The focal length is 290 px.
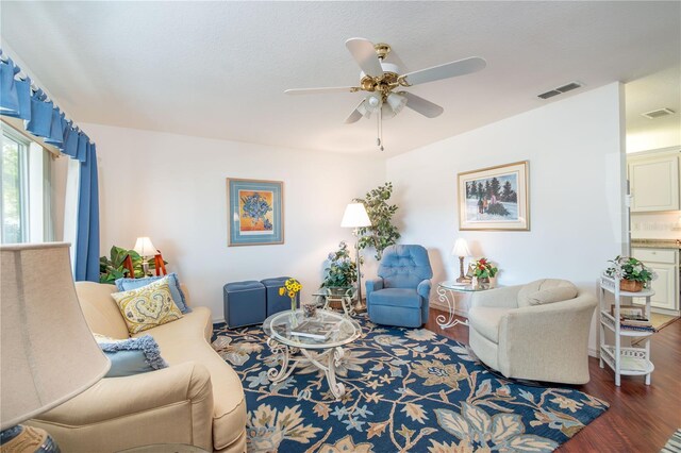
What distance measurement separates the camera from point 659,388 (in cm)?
225

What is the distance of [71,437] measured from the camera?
1.12 m

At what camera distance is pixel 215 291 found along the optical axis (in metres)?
4.04

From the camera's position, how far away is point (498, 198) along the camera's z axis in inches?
145

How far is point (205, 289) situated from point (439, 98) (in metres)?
3.68

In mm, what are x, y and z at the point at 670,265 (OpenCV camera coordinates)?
(4506, 530, 3996)

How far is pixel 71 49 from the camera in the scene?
1999mm

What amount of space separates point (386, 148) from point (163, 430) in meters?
4.35

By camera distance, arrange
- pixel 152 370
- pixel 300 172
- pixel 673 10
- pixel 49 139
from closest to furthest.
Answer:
pixel 152 370, pixel 673 10, pixel 49 139, pixel 300 172

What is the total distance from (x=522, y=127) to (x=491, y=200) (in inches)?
36.1

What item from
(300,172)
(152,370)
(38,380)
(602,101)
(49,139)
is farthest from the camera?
(300,172)

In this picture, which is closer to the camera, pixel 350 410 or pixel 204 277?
pixel 350 410

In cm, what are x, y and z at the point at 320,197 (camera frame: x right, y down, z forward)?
(-33, -49, 489)

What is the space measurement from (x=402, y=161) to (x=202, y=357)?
169 inches

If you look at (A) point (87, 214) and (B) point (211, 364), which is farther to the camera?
(A) point (87, 214)

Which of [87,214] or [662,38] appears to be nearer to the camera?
[662,38]

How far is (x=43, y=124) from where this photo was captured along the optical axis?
193 cm

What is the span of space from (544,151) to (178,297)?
4157 mm

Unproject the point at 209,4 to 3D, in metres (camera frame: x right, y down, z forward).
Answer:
(-0.73, -1.23, 1.63)

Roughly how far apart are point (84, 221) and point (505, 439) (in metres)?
3.84

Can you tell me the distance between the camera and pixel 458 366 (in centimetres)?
266

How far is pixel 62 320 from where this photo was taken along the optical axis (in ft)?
2.18

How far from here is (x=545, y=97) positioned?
2.92 meters
